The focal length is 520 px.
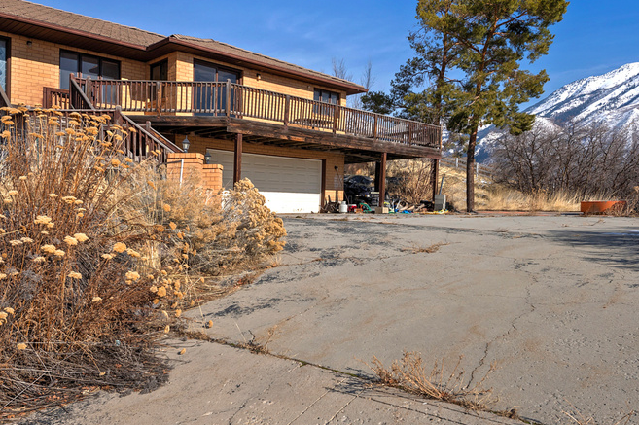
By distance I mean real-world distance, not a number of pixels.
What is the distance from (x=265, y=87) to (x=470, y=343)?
17.8 m

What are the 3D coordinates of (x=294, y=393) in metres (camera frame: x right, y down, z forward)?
(-0.16, 1.14, 3.25)

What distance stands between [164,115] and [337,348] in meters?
13.3

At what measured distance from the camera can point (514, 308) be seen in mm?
4367

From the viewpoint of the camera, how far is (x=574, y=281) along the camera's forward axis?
508 cm

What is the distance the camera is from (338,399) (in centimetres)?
312

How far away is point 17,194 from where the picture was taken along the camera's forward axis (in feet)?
11.6

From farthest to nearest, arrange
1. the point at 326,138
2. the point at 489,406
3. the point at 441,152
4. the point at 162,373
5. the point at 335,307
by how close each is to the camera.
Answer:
the point at 441,152 → the point at 326,138 → the point at 335,307 → the point at 162,373 → the point at 489,406

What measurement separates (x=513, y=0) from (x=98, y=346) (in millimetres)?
22215

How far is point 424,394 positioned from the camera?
306 cm

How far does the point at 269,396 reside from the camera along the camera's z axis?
3234 mm

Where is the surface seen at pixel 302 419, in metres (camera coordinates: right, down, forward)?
(-0.09, 1.17, 2.92)

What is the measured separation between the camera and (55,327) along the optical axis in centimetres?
346

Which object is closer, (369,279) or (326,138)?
(369,279)

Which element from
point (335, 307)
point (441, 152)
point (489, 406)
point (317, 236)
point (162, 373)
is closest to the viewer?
point (489, 406)

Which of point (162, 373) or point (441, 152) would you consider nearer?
point (162, 373)

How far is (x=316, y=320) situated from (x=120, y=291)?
165cm

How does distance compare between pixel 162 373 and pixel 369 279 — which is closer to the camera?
pixel 162 373

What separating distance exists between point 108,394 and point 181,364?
58 centimetres

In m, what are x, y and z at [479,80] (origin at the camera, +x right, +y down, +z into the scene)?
(7.02, -5.76, 22.86)

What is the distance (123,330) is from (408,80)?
25.4 meters

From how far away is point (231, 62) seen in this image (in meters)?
18.9

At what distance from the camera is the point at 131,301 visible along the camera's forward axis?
395 cm
